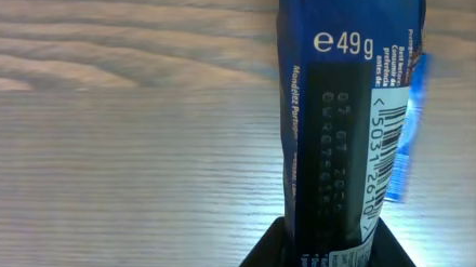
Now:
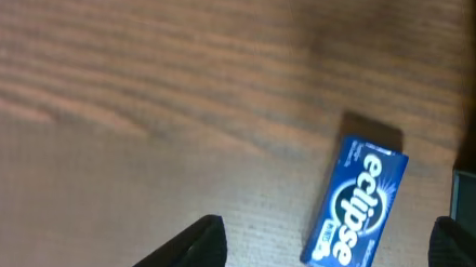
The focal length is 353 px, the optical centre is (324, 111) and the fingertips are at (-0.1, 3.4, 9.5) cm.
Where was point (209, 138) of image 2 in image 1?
[202, 76]
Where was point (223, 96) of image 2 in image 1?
[206, 26]
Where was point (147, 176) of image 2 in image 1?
[145, 128]
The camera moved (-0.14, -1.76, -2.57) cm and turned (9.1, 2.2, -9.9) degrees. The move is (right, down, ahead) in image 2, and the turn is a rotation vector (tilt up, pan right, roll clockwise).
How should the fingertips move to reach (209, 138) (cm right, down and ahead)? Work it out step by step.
Same point in image 1: (202, 76)
Lens distortion: small
With the camera's turn undone = (202, 76) rotated by (-9.1, -2.2, 9.9) degrees = (191, 110)
Disparity in y = 110 - 138 = -28 px
Pixels from centre = 110 - 111 = -1 px
Depth = (focal length × move down - pixels from centre × move ahead) / disparity = (353 × (-1.76) - (-1) × (-2.57)) / (-28) = (-621.28 - 2.57) / (-28) = -623.85 / (-28) = 22.3 cm
Right of the camera = (x - centre x) × depth / focal length = (209 - 324) × 22.3 / 353 = -7.3 cm
Down from the camera = (y - centre y) × depth / focal length = (138 - 111) × 22.3 / 353 = 1.7 cm
From the fingertips = (right, down, depth) - fingertips = (-7.3, 1.7, 22.3) - (-0.1, 3.4, 9.5) = (-7.2, -1.7, 12.8) cm
Would closing now pinch that exact spot? no
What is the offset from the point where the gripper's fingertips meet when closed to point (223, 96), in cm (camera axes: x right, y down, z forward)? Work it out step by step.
Same point in image 1: (206, 26)
Lens distortion: small
With the camera's turn undone = (206, 26) rotated by (-9.1, -2.2, 9.9) degrees = (206, 63)
Disparity in y = 63 - 96 = -33 px
Pixels from centre = 63 - 111 = -48 px
Depth = (focal length × move down - pixels from centre × move ahead) / disparity = (353 × (-1.76) - (-48) × (-2.57)) / (-33) = (-621.28 - 123.36) / (-33) = -744.64 / (-33) = 22.6 cm
Right of the camera = (x - centre x) × depth / focal length = (223 - 324) × 22.6 / 353 = -6.5 cm
Down from the camera = (y - centre y) × depth / focal length = (96 - 111) × 22.6 / 353 = -1.0 cm
From the fingertips = (right, down, depth) - fingertips = (-6.5, -1.0, 22.6) - (-0.1, 3.4, 9.5) = (-6.4, -4.4, 13.1) cm
Would closing now pinch that exact spot? no
